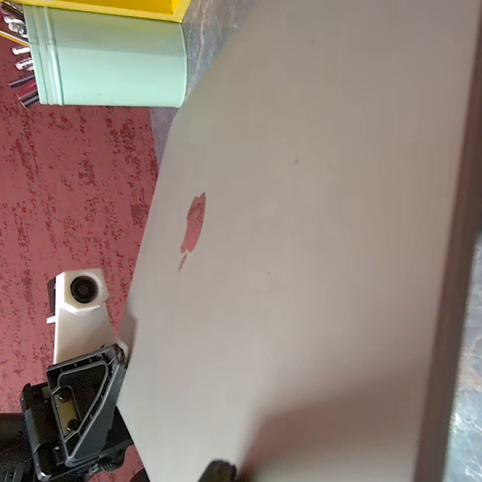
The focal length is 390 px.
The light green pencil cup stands 0.15 m high.
